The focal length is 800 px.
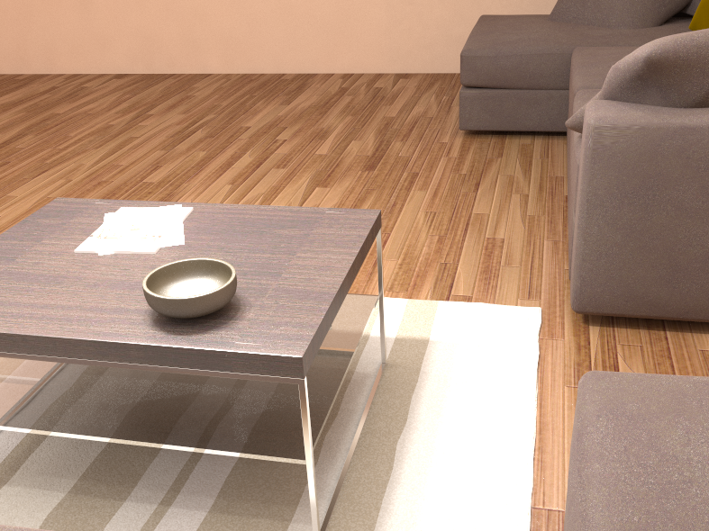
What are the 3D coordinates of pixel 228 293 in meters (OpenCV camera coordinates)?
(-0.29, 0.07, 1.85)

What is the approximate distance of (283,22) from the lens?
680 centimetres

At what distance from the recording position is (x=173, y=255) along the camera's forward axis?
2.21 metres

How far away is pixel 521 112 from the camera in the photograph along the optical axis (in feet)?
15.8

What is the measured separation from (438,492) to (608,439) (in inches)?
30.2

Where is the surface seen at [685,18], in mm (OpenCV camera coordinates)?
(2088, -1560, 5121)

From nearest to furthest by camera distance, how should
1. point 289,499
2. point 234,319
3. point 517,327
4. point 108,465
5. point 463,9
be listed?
1. point 234,319
2. point 289,499
3. point 108,465
4. point 517,327
5. point 463,9

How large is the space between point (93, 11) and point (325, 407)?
6.17 m

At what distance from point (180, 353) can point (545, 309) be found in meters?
1.64

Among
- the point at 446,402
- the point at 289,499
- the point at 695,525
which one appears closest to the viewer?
the point at 695,525

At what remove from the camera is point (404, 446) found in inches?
89.3

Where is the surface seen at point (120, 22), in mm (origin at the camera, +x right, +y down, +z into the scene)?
(-2069, -2149, 7124)

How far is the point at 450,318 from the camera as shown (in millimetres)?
2929

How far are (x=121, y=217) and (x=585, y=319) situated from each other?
1646 millimetres

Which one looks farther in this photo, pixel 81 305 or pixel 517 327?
pixel 517 327

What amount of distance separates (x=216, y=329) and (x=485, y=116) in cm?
343

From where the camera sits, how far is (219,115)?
5.79 m

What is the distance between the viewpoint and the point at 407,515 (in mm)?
2014

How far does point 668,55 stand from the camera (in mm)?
2424

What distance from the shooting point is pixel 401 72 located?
6.75m

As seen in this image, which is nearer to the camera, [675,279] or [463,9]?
[675,279]

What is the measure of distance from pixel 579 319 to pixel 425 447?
0.93 metres

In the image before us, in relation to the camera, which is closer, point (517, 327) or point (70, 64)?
point (517, 327)
